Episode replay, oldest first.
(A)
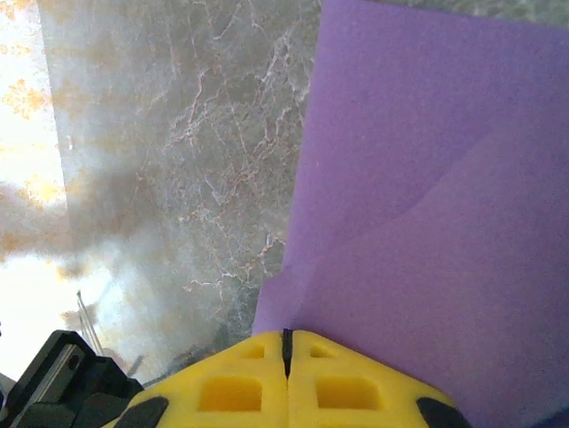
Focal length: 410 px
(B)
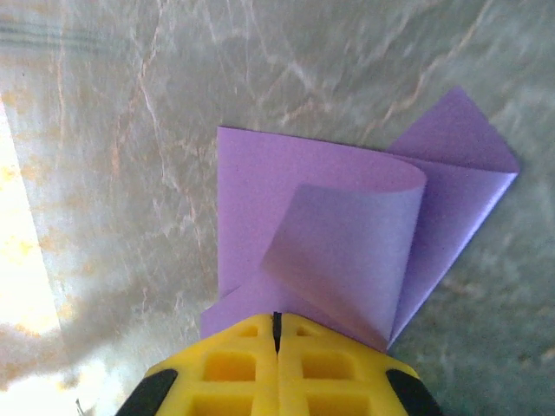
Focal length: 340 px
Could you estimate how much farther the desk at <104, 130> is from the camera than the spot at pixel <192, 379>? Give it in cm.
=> 12.4
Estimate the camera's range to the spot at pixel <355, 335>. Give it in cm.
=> 7.5
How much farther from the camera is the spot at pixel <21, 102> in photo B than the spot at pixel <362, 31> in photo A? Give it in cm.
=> 34.7
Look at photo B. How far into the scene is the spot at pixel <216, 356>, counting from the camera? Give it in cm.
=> 7.1
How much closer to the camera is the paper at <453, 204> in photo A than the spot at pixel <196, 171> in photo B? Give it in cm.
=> 5.9
